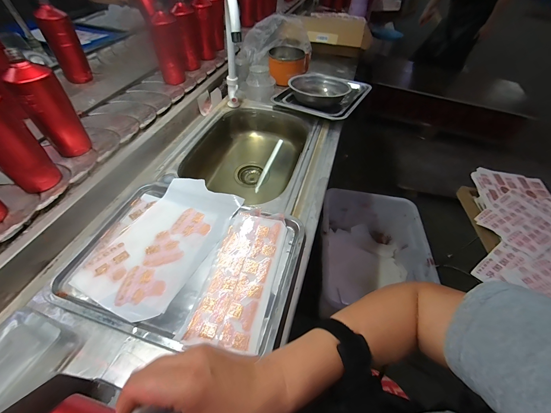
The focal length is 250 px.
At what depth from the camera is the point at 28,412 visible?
0.780 ft

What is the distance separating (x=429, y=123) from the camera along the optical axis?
1817mm

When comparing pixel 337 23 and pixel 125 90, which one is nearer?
pixel 125 90

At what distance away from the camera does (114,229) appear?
49.4 centimetres

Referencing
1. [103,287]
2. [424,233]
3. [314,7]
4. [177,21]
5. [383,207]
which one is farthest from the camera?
[314,7]

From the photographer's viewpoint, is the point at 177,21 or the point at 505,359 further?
the point at 177,21

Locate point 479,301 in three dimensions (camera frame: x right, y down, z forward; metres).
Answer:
(0.185, 0.086, 0.226)

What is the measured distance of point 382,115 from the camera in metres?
1.949

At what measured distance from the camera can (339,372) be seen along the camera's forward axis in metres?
0.241

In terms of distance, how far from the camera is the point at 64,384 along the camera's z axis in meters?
0.275

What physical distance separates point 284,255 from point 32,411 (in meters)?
0.356

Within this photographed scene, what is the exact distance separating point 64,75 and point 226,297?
0.926 metres

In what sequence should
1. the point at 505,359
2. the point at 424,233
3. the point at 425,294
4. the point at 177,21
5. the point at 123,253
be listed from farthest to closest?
the point at 424,233 → the point at 177,21 → the point at 123,253 → the point at 425,294 → the point at 505,359

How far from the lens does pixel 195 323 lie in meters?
0.382

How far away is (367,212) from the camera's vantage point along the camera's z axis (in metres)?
1.227

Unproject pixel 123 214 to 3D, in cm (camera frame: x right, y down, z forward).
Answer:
(-31.6, 1.6, 52.0)

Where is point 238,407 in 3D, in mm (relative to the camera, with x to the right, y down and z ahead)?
(-28, 153, 191)

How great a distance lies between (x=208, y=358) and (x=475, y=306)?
239 millimetres

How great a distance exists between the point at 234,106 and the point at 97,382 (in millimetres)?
769

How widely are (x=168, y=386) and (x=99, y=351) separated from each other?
0.265 meters

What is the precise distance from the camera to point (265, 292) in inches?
16.63

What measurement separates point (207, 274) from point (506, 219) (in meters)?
0.991

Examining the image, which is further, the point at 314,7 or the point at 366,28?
the point at 314,7
